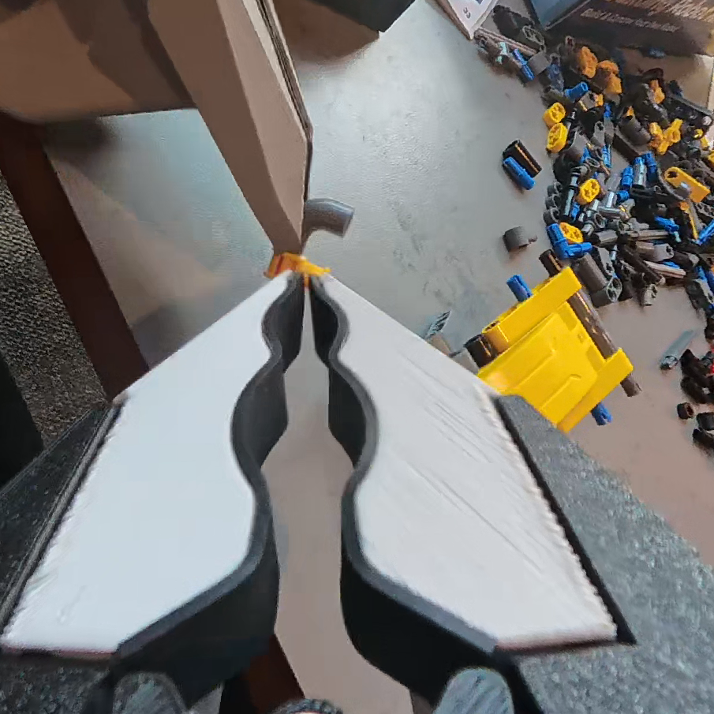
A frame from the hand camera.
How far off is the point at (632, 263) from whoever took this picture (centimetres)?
The camera is 30.5 centimetres from the point at (632, 263).
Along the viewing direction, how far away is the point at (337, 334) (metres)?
That's 0.119 metres.
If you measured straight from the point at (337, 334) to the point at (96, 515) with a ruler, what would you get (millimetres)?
Estimated: 57 millimetres.
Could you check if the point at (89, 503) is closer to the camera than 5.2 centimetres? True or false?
false
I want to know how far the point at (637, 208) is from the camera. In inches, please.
The depth is 12.9 inches.
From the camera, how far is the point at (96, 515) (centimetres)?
The point at (96, 515) sits about 7.6 centimetres away.
